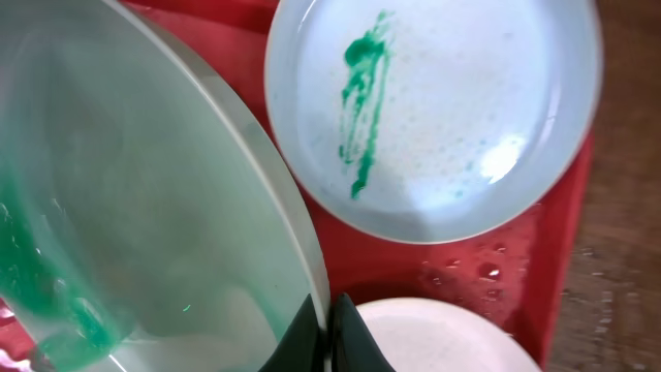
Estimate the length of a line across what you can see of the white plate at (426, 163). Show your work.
Actual size: about 17.6 cm
Edges: (272, 121), (589, 121)
Size in the image = 589 - 272 = 317 px
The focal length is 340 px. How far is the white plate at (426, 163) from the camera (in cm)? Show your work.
Distance from the camera = focal length * actual size / size in the image = 340 * 17.6 / 317 = 18.9 cm
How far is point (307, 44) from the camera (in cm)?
18.9
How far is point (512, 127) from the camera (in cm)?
20.5
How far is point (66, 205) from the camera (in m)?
0.150
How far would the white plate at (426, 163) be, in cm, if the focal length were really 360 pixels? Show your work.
Distance from the camera = focal length * actual size / size in the image = 360 * 17.6 / 317 = 20.0 cm
